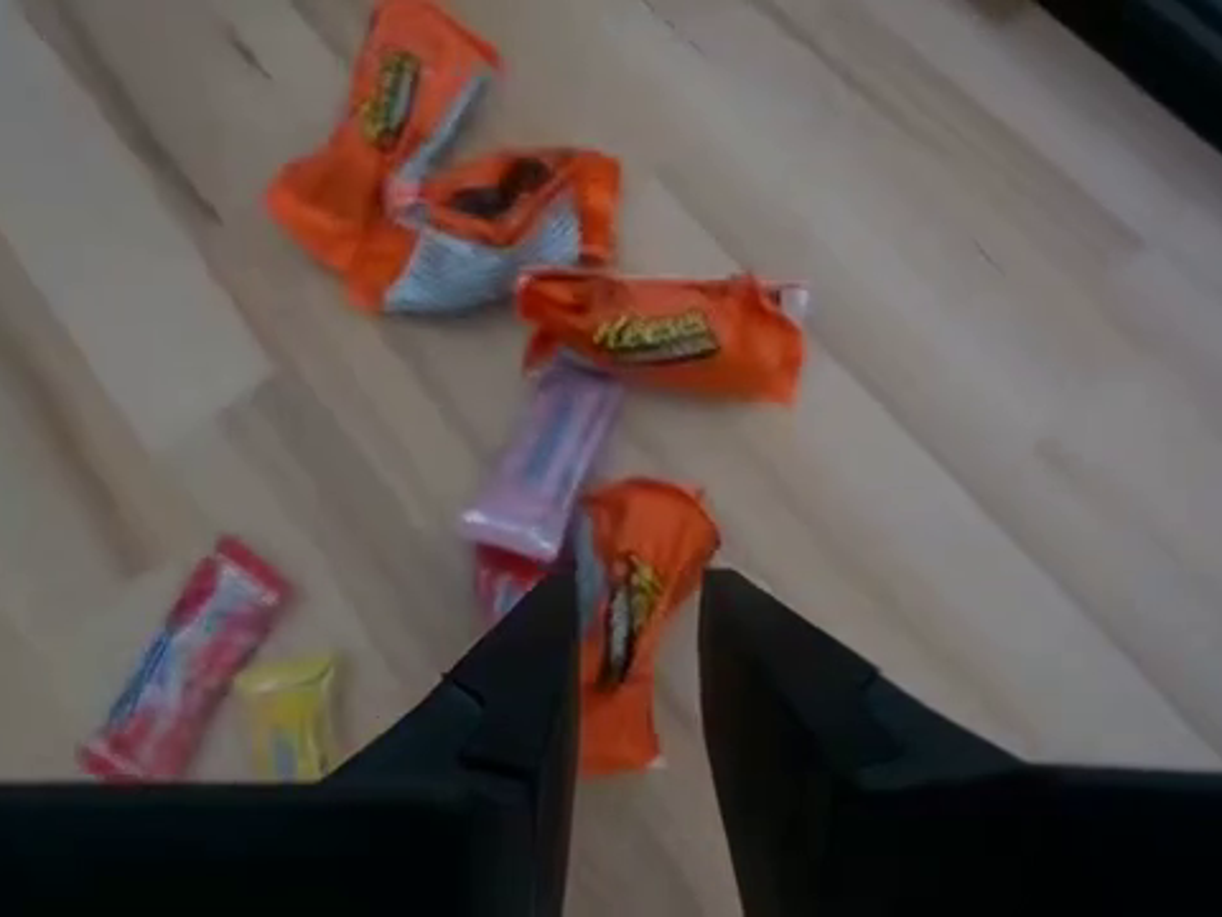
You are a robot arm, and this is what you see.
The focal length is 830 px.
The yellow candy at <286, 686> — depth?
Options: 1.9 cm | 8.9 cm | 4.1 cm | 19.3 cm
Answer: 19.3 cm
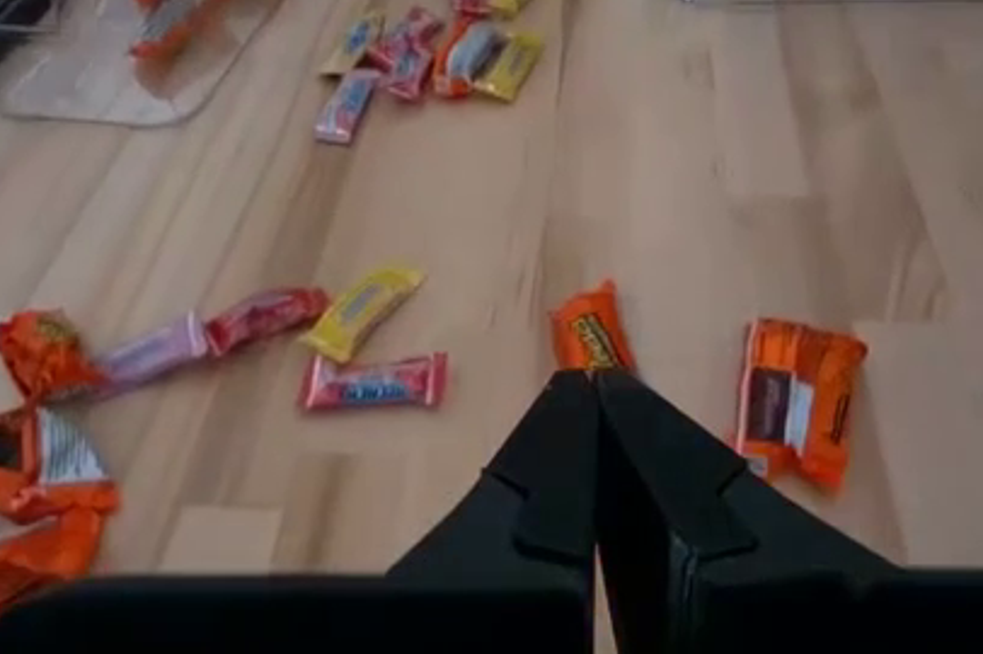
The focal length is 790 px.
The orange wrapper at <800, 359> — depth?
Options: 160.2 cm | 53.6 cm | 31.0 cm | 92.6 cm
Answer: 31.0 cm
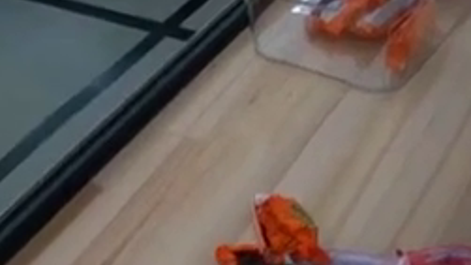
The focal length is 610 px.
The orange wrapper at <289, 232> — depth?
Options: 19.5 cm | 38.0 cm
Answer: 38.0 cm
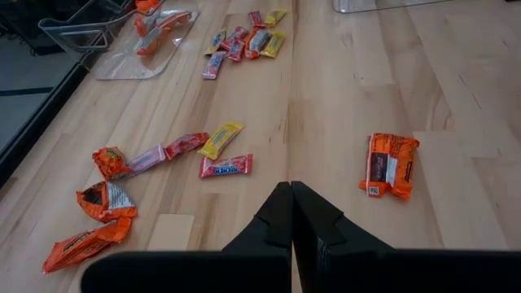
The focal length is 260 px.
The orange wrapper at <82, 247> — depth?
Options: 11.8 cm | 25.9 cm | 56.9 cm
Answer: 25.9 cm
